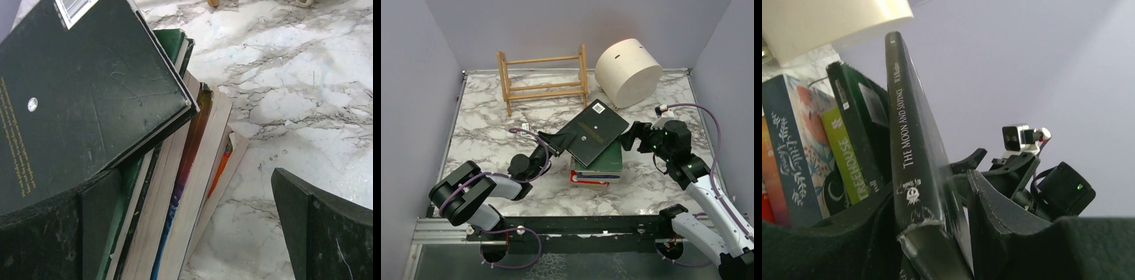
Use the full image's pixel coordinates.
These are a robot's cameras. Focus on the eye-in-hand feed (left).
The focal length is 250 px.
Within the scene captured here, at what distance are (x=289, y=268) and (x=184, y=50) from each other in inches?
10.31

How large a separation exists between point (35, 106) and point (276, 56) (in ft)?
0.947

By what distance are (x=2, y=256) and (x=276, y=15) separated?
0.393 metres

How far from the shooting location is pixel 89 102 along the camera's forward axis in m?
0.161

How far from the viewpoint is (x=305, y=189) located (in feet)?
0.333

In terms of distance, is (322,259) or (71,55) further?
(71,55)

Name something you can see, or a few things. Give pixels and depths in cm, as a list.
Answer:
- black book (62, 99): 17.4 cm

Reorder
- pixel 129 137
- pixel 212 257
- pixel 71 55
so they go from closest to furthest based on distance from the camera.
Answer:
pixel 129 137, pixel 71 55, pixel 212 257

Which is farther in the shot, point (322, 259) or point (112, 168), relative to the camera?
point (112, 168)

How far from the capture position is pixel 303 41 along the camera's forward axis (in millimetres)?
324

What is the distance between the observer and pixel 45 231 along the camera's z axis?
0.267 feet

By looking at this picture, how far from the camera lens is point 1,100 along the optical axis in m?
0.207

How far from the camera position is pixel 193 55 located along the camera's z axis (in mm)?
402

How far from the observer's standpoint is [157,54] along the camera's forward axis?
14.3cm

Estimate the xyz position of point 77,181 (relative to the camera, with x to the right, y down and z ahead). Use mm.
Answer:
(-64, 24, 152)

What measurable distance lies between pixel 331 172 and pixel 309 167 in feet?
0.080

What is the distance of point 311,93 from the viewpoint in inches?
12.01

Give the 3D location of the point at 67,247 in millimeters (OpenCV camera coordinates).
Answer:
(-43, 39, 94)
